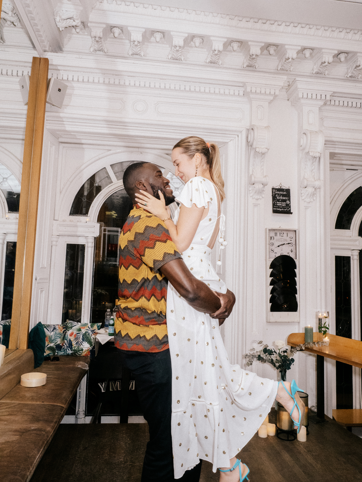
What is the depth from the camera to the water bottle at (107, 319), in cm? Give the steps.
Edge pixels: (109, 308), (105, 329)
Actual span parallel to the image plane ≈ 21.5 cm
Apparent span = √((109 - 105)² + (329 - 308)²) = 21 px
Focal length ≈ 330 px
Distance = focal length · actual span / apparent span = 330 · 21.5 / 21 = 337.9 cm
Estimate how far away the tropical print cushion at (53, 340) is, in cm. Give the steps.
Edge pixels: (53, 324), (54, 355)
Actual span parallel to the image plane ≈ 30.0 cm
Apparent span = √((54 - 53)² + (355 - 324)²) = 31 px
Distance = focal length · actual span / apparent span = 330 · 30.0 / 31 = 319.4 cm
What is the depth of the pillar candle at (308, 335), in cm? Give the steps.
Edge pixels: (308, 325), (308, 342)
Actual span parallel to the image plane ≈ 16.5 cm
Apparent span = 342 - 325 = 17 px
Distance = focal length · actual span / apparent span = 330 · 16.5 / 17 = 320.3 cm
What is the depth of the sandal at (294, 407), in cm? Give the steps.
Edge pixels: (282, 380), (297, 433)
Actual span parallel to the image plane ≈ 25.6 cm
Apparent span = √((297 - 282)² + (433 - 380)²) = 55 px
Distance = focal length · actual span / apparent span = 330 · 25.6 / 55 = 153.6 cm
